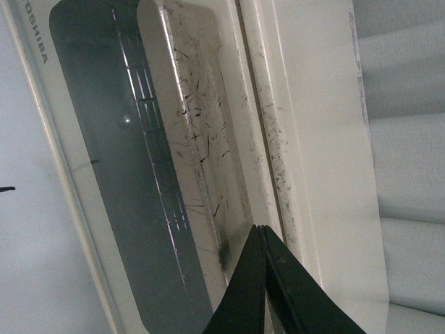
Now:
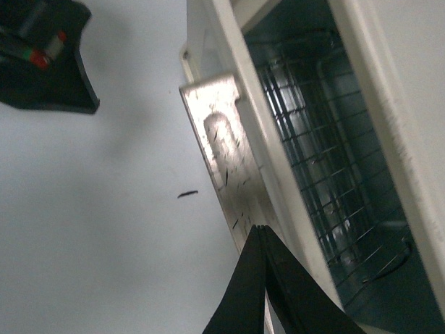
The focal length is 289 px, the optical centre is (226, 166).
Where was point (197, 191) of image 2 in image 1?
[13, 188]
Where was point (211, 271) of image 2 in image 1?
[26, 299]
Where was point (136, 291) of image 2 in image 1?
out of view
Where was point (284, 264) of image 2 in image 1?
on the gripper
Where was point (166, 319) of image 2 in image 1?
out of view
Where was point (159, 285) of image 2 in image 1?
out of view
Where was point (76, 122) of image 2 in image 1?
out of view
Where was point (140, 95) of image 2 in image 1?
out of view
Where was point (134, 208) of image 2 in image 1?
out of view
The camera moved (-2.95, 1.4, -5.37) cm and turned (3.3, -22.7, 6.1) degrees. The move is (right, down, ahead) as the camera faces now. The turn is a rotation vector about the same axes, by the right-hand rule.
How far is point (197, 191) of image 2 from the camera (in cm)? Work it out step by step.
Same point in image 1: (13, 188)
Lens distortion: small
With the camera's turn undone = (13, 188) rotated by (-3.3, 22.7, -6.1) degrees = (158, 213)
Parallax in x = 158 - 197 = -39 px
Pixels from centre = 158 - 226 = -68 px
Depth = (focal length * move right - pixels from centre * move ahead) / parallax = (289 * (-2.95) - (-68) * (-5.37)) / (-39) = (-852.55 - 365.16) / (-39) = -1217.71 / (-39) = 31.2 cm
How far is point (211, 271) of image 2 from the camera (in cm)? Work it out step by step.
Same point in image 1: (26, 299)
Lens distortion: small
With the camera's turn undone = (26, 299) rotated by (-3.3, 22.7, -6.1) degrees = (175, 310)
Parallax in y = 310 - 271 = 39 px
Pixels from centre = 310 - 166 = 144 px
Depth = (focal length * move down - pixels from centre * move ahead) / parallax = (289 * 1.4 - 144 * (-5.37)) / 39 = (404.6 - (-773.28)) / 39 = 1177.88 / 39 = 30.2 cm
